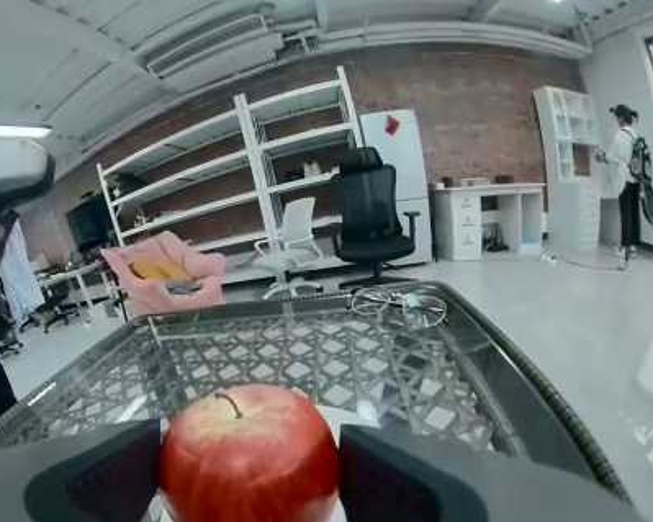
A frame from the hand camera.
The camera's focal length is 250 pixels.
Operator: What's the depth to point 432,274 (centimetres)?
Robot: 212.4 centimetres from the camera.
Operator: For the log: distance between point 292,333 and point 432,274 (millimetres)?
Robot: That's roughly 2038 millimetres.
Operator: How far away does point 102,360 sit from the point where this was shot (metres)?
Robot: Somewhere near 0.259 metres.
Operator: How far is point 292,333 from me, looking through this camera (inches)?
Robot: Approximately 12.6 inches.
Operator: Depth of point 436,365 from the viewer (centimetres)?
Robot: Depth: 23.1 centimetres.
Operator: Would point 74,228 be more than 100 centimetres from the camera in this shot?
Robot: yes
